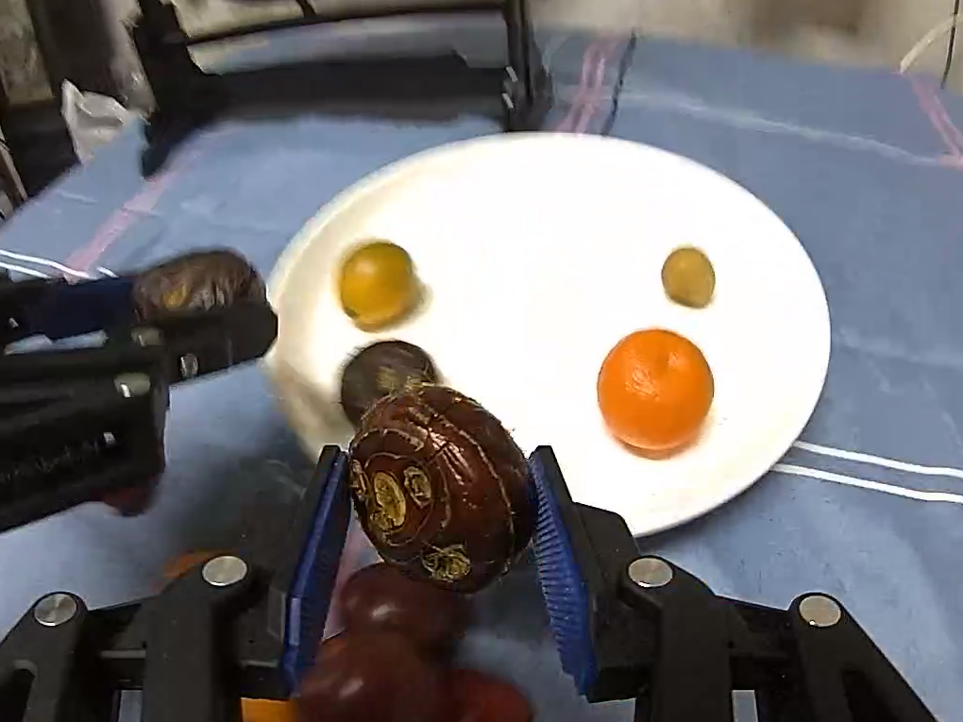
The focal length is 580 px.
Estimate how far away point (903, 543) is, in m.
0.159
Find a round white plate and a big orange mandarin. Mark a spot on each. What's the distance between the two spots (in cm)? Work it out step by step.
Round white plate: pixel (538, 241), depth ≈ 31.4 cm
Big orange mandarin: pixel (653, 377), depth ≈ 19.5 cm
Difference across the image ≈ 6.6 cm
Depth difference = 31.4 - 19.5 = 11.9 cm
Total distance = √(difference across the image² + depth difference²) = √(6.6² + 11.9²) = 13.6 cm
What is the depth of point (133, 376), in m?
0.109
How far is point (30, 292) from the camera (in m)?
0.147
